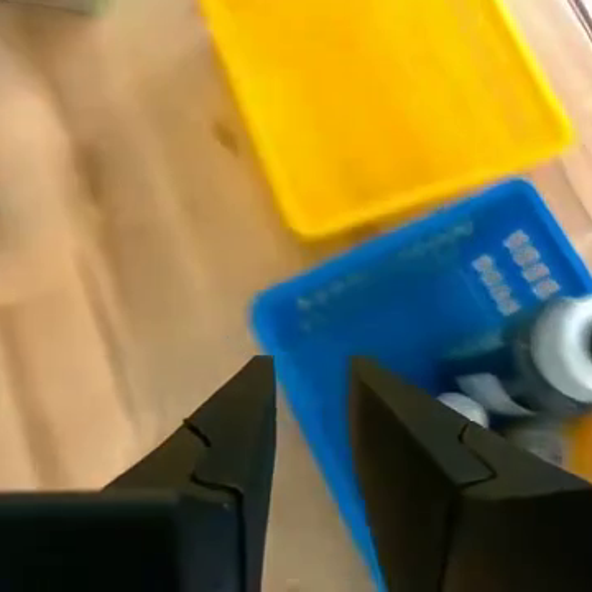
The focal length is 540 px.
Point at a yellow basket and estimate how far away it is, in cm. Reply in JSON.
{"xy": [402, 109], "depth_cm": 26.0}
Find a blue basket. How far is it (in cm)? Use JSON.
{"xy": [402, 298], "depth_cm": 23.6}
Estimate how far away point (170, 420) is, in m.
0.227
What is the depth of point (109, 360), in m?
0.233
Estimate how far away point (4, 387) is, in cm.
23.0
